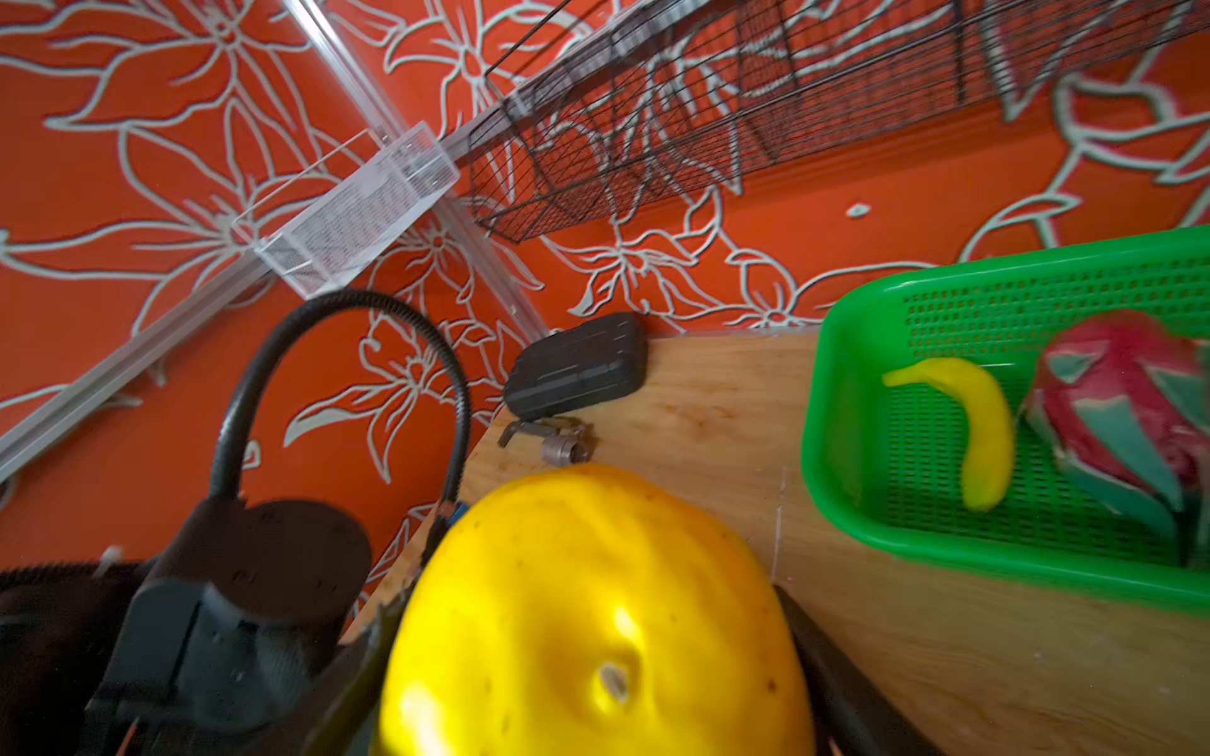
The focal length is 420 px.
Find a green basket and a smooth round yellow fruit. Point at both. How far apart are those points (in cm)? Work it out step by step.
Green basket: at (884, 439), depth: about 42.0 cm
Smooth round yellow fruit: at (594, 631), depth: about 6.8 cm
Offset across the image: about 29.0 cm
Depth offset = 42.0 - 6.8 = 35.2 cm
Straight-line distance = sqrt(offset across the image^2 + depth offset^2) = sqrt(29.0^2 + 35.2^2) = 45.6 cm
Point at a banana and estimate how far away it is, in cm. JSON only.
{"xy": [955, 376], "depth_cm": 39.0}
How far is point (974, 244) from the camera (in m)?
0.43
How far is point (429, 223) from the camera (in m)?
0.79
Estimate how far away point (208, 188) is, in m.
0.56
